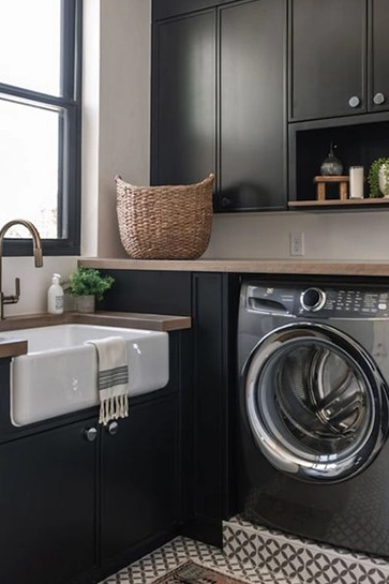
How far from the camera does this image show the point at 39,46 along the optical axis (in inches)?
116

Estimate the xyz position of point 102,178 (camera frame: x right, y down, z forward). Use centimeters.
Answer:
(-44, -54, 310)

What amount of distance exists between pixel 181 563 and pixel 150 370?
723 mm

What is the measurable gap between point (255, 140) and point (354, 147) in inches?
17.9

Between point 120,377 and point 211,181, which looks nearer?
point 120,377

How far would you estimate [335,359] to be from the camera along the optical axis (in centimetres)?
234

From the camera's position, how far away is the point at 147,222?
2.85 m

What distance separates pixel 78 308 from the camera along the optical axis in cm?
289

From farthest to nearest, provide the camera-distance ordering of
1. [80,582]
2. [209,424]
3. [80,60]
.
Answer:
[80,60]
[209,424]
[80,582]

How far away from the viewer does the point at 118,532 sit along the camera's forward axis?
7.62 feet

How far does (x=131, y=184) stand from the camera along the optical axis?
316 centimetres

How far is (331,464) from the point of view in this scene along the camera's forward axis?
2.26m

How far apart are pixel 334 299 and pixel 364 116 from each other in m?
0.90

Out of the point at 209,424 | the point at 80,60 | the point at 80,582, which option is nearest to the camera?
the point at 80,582

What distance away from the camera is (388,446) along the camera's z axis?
2.13m

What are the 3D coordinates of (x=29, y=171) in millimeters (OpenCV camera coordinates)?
(-732, -534, 2914)

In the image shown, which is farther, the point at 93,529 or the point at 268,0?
the point at 268,0

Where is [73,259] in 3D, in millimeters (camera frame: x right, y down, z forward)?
(-555, -148, 3023)

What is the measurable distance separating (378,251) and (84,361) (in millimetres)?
1503

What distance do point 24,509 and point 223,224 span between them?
1.86 metres

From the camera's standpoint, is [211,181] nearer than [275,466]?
No

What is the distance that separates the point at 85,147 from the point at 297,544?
1.96 meters

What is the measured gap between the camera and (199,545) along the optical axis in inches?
102
